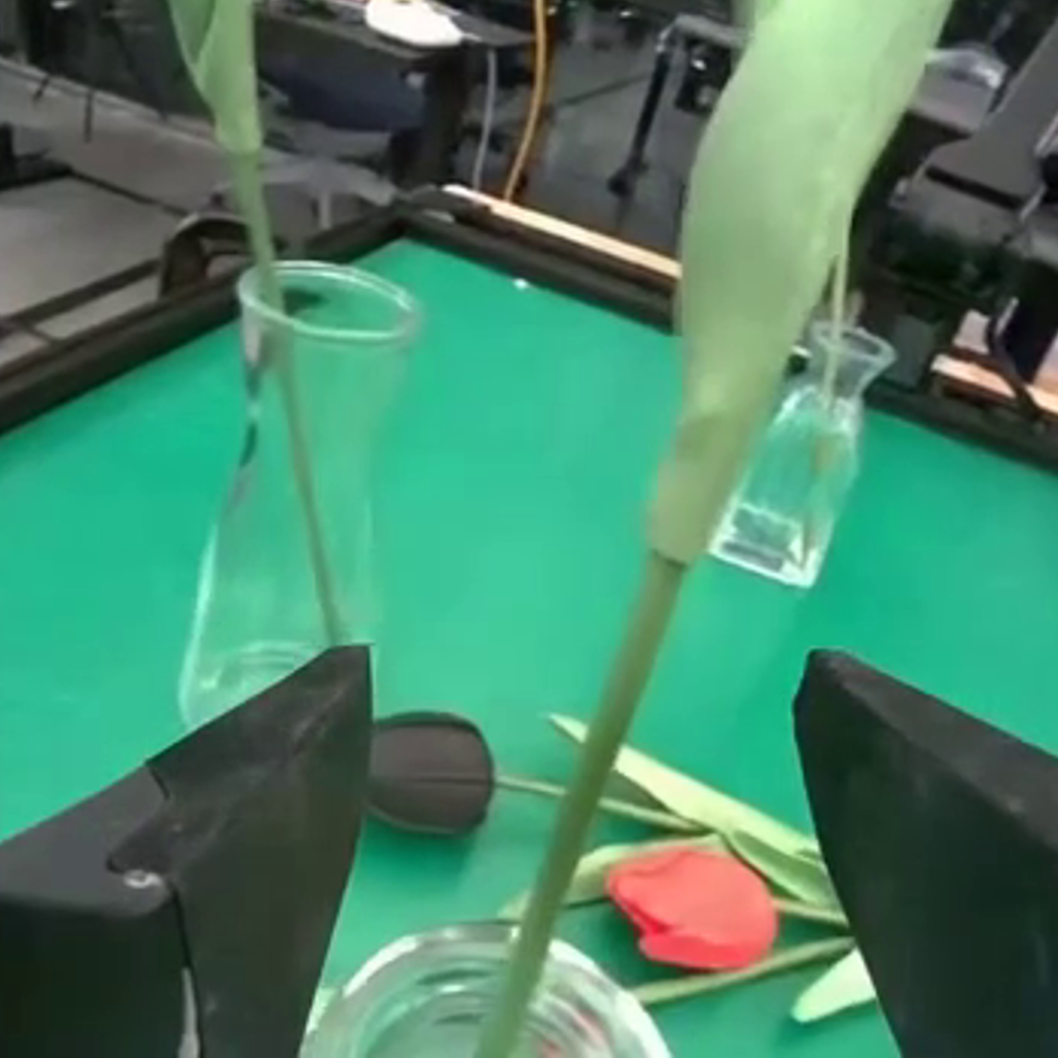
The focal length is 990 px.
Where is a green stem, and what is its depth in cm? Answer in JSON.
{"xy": [632, 810], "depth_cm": 30.4}
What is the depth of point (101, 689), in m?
0.308
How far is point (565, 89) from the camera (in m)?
3.358
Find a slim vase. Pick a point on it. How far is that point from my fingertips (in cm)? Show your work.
Where the fingertips would meet: at (588, 694), depth ~ 11.0 cm
Slim vase: at (780, 513), depth ~ 44.3 cm
Ahead = object depth - fingertip depth = 44.3 - 11.0 = 33.3 cm
Right of the fingertips ~ 11.7 cm
Down from the fingertips ~ -2.3 cm
Total distance = sqrt(ahead**2 + right**2 + down**2) = sqrt(33.3**2 + 11.7**2 + (-2.3)**2) = 35.4 cm
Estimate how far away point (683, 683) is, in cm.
37.4
